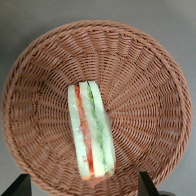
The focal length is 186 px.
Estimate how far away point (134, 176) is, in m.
0.33
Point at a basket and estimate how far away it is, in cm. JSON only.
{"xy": [158, 57], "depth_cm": 27.0}
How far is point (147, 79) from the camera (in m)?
0.32
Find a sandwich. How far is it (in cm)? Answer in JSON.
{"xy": [91, 134], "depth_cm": 25.2}
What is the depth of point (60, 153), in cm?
34.0
